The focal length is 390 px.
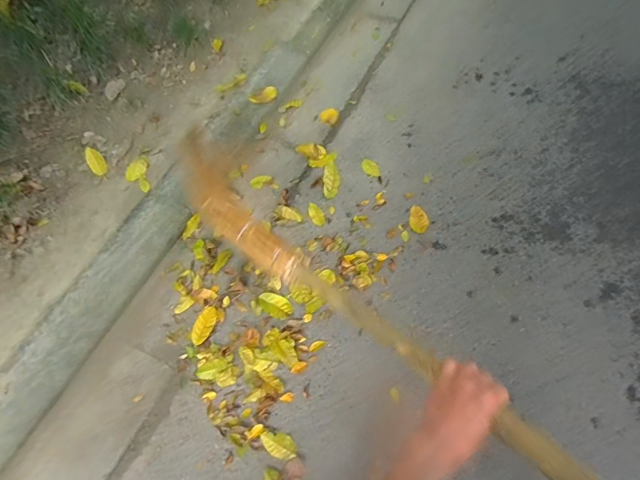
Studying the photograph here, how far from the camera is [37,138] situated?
5.105 feet

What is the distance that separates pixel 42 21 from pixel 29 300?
3.642ft

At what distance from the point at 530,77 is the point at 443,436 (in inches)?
70.94

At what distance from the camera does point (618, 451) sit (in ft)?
3.439

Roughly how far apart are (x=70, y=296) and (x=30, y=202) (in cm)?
44.4

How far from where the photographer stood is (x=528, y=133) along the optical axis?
1588 millimetres

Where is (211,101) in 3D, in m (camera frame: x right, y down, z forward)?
(-0.490, -0.624, 1.785)

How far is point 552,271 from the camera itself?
130.1 cm

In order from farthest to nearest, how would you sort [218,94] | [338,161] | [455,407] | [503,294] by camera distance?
[218,94] > [338,161] > [503,294] > [455,407]

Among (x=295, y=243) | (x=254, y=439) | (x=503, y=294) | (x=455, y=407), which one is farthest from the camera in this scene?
(x=295, y=243)

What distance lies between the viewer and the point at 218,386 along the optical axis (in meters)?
1.206

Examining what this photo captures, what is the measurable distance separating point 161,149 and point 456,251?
4.122ft

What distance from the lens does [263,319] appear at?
1.313 meters

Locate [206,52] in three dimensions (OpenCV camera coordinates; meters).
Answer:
(-0.534, -0.890, 1.874)

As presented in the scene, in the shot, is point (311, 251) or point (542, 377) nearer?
point (542, 377)

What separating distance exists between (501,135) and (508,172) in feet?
0.625

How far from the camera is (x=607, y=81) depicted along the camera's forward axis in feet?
5.566

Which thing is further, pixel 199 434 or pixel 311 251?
pixel 311 251

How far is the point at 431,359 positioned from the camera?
51.4 centimetres

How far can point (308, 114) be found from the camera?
1.789 metres

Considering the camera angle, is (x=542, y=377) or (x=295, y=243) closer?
(x=542, y=377)

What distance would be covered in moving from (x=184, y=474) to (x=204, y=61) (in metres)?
1.676

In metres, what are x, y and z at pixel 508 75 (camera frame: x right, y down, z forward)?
(0.845, -0.733, 1.721)
